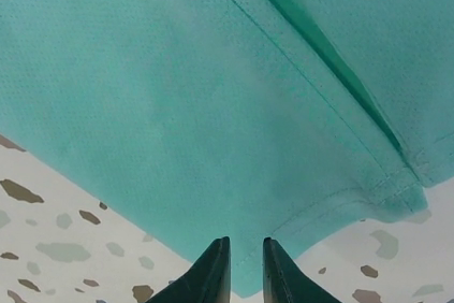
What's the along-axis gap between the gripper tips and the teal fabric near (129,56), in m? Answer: Along the tool axis, the teal fabric near (129,56) sits beyond the tool tip by 0.039 metres.
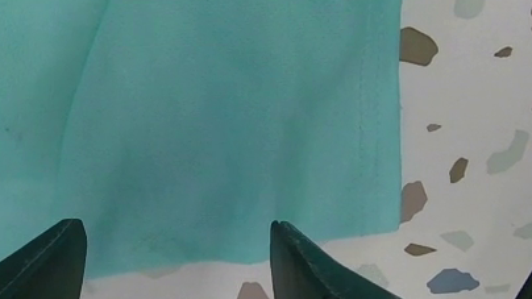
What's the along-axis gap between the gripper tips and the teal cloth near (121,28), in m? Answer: Along the tool axis, the teal cloth near (121,28) sits beyond the tool tip by 0.063 metres.
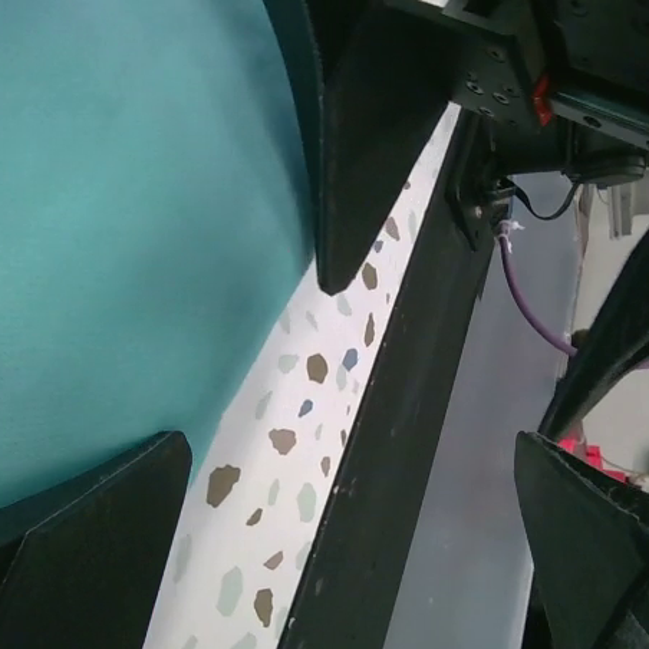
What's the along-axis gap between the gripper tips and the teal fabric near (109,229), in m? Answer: Along the tool axis, the teal fabric near (109,229) sits beyond the tool tip by 0.027 metres.
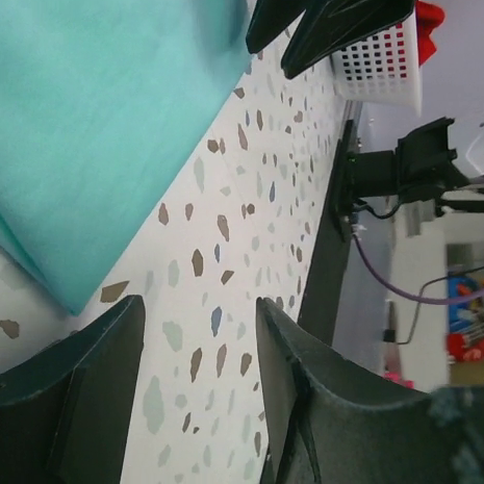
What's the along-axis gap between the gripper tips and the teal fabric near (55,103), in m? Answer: Along the tool axis, the teal fabric near (55,103) sits beyond the tool tip by 0.049 metres.
